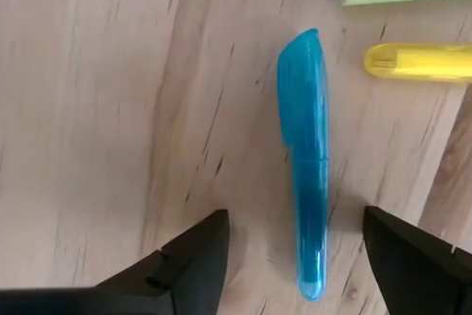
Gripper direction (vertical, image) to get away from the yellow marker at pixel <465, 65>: down.
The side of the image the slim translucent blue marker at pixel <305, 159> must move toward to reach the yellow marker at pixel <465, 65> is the right.
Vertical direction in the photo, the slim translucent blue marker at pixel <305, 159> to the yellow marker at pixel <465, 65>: up.
